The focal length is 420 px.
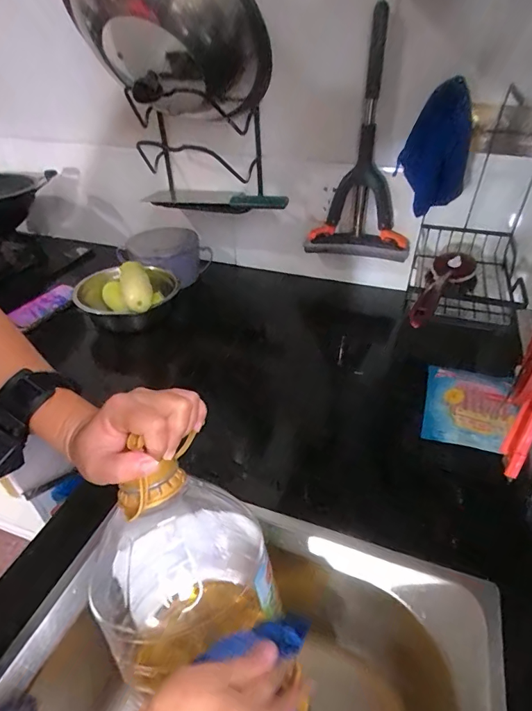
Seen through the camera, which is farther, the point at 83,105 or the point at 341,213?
the point at 83,105

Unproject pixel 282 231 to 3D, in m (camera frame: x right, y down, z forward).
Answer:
(0.034, -0.257, 0.874)

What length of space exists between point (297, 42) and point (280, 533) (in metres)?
0.745

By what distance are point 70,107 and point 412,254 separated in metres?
0.781

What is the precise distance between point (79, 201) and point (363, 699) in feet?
3.552

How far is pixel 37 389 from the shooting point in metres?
0.374

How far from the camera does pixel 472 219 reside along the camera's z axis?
846mm

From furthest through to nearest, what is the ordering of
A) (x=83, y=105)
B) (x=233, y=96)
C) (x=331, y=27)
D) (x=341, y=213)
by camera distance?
(x=83, y=105) > (x=341, y=213) > (x=233, y=96) > (x=331, y=27)

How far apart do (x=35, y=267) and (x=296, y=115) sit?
0.642 meters

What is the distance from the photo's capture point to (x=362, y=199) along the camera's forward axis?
0.758 metres

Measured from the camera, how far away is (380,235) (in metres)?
0.798

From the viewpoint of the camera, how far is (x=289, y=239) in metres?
0.880

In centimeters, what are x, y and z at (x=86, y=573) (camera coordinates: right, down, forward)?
(-17.7, 21.5, 40.8)

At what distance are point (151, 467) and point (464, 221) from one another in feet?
2.674

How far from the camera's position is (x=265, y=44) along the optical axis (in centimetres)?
60.6

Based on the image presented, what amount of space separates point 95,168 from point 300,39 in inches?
20.69

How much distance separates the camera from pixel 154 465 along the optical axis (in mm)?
312

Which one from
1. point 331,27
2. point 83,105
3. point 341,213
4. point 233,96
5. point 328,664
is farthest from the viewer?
point 83,105

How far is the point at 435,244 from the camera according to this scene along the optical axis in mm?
801

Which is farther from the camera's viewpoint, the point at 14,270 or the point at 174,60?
the point at 14,270

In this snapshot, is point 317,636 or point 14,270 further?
point 14,270

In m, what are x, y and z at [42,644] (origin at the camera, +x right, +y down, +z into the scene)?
(-0.203, 0.263, 0.375)

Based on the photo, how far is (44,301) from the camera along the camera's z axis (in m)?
0.821
